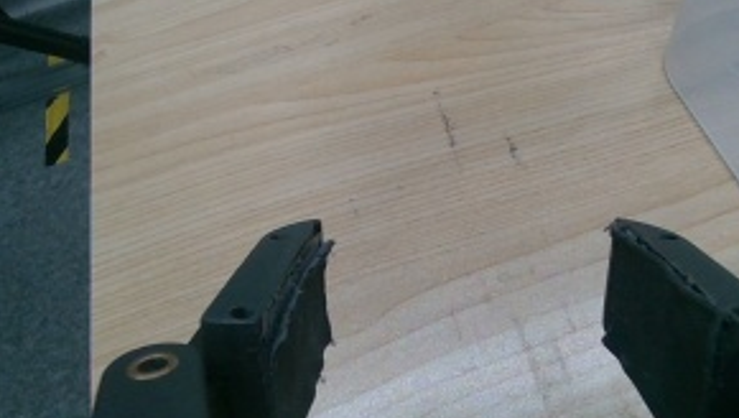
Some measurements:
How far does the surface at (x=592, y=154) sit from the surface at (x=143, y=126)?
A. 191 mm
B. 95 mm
A. 191 mm
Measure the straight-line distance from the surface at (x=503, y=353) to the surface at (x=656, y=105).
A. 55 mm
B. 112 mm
B. 112 mm
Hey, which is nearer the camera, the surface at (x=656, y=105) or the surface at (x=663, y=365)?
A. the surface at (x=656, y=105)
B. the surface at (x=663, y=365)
B. the surface at (x=663, y=365)
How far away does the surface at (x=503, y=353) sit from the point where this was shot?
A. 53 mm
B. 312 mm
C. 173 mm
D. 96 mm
C. 173 mm
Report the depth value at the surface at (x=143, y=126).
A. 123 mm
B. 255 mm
B. 255 mm
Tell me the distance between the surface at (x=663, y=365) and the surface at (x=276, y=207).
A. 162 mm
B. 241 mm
A. 162 mm
